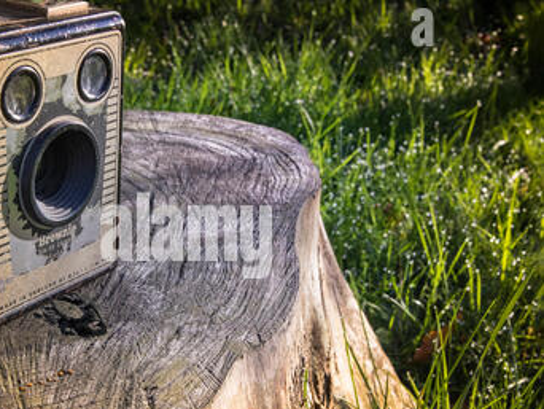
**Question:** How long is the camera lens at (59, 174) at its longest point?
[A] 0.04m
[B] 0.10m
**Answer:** [A]

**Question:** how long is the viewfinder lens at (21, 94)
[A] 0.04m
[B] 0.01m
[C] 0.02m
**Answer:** [C]

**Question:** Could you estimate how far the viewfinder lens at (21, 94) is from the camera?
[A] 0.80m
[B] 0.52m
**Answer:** [B]

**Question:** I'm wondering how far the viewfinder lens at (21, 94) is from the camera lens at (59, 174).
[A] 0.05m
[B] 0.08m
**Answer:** [A]

